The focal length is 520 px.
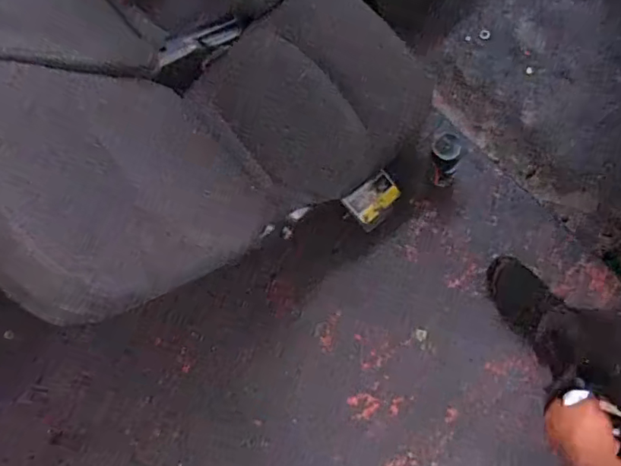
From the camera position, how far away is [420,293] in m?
1.20

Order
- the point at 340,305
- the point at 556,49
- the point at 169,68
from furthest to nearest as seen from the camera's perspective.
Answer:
the point at 556,49 > the point at 340,305 > the point at 169,68

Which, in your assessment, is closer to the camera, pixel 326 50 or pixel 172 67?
pixel 172 67

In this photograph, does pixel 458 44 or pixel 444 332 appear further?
pixel 458 44

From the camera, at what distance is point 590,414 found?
604 mm

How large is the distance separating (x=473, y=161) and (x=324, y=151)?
1.256 feet

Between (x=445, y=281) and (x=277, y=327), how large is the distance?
1.307ft

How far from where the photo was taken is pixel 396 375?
46.83 inches

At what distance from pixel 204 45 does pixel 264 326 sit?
2.036 ft

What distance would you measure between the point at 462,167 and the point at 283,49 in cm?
50.6

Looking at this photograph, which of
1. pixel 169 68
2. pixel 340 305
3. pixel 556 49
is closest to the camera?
pixel 169 68

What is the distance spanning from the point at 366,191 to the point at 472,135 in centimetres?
34.7

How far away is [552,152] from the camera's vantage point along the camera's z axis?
4.317ft

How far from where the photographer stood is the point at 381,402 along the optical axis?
1184 millimetres

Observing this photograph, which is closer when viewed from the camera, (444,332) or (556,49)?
(444,332)

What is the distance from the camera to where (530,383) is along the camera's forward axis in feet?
3.72

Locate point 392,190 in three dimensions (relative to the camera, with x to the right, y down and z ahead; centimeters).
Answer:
(19.6, -10.0, 120.0)

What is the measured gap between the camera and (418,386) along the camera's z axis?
117.6 cm

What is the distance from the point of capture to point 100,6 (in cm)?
113.8

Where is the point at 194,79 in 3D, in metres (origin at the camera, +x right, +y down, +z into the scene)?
(-0.236, -0.324, 1.114)

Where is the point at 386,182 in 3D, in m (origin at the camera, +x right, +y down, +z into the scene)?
(0.181, -0.120, 1.199)

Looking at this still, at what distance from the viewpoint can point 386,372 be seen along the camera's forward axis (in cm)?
119.0

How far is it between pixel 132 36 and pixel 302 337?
754mm
